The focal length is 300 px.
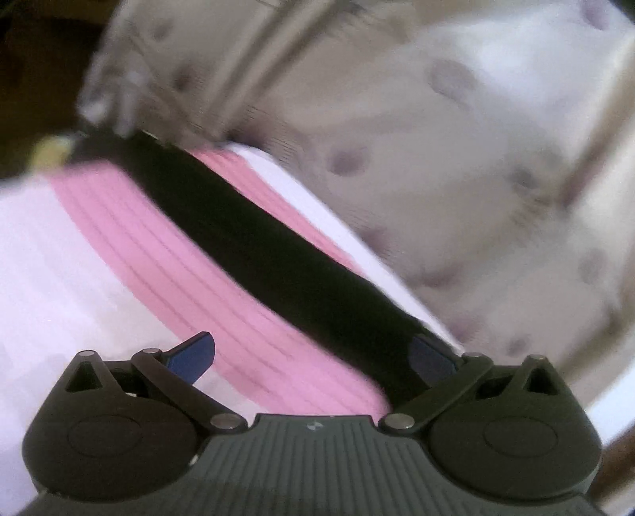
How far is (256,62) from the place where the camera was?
1.332 ft

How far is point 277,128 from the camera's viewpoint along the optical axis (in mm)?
484

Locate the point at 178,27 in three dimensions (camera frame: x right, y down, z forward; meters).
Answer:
(-0.270, -0.477, 0.407)

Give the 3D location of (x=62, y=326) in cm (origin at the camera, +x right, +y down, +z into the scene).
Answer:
(-15.2, 3.8, 13.0)

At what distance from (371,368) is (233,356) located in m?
0.14

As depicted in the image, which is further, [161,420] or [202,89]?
[202,89]

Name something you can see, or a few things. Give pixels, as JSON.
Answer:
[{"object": "white sheet", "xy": [43, 258]}]

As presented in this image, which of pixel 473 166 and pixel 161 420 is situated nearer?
pixel 161 420

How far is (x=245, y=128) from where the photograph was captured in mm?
486

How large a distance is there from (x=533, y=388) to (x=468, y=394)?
0.03 m

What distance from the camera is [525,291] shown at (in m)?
0.46

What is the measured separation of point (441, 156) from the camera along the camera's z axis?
0.44 metres

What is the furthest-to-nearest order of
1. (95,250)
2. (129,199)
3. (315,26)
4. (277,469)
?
(315,26), (129,199), (95,250), (277,469)

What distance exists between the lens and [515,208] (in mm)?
417

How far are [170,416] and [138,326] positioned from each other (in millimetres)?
139

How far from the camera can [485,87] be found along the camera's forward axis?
0.37 meters

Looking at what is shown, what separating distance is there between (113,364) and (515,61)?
0.63 meters

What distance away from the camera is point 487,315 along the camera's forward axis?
0.50m
